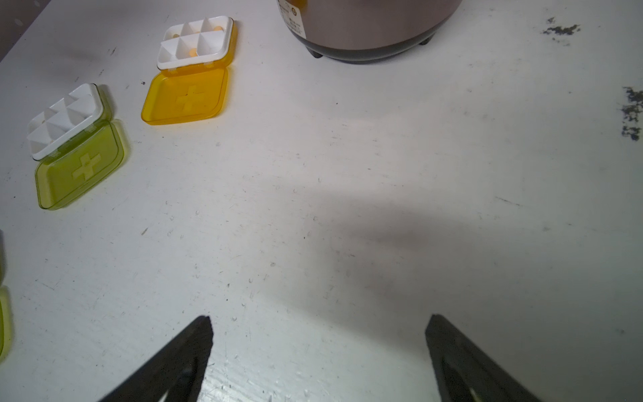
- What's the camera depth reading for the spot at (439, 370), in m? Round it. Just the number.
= 0.09
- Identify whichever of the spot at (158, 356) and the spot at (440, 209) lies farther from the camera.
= spot at (440, 209)
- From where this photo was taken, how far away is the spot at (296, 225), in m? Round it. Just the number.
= 0.20
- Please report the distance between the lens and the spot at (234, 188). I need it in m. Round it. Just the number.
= 0.22
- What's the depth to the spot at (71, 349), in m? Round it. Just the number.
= 0.20
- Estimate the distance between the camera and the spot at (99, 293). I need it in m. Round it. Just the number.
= 0.21
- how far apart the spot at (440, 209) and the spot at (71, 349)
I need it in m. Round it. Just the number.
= 0.33
